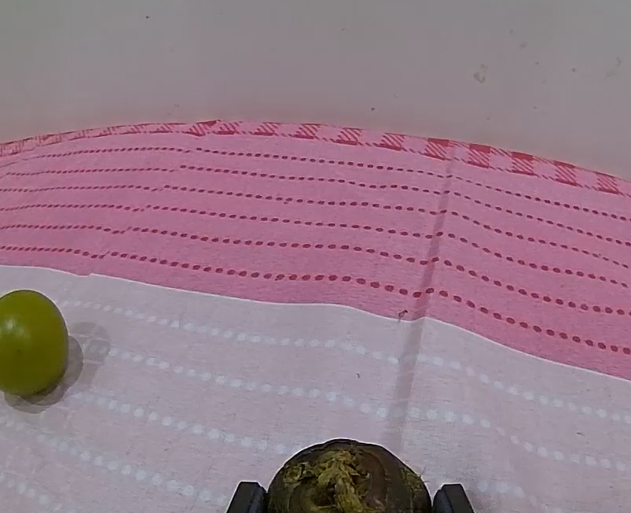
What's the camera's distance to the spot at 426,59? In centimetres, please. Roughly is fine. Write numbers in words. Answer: twenty-six centimetres
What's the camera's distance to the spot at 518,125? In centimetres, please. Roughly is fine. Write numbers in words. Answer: twenty-six centimetres
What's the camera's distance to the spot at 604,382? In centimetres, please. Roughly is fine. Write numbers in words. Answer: fourteen centimetres
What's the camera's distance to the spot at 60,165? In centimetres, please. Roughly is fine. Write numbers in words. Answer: thirty centimetres
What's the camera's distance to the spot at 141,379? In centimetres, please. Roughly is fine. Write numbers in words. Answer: fifteen centimetres
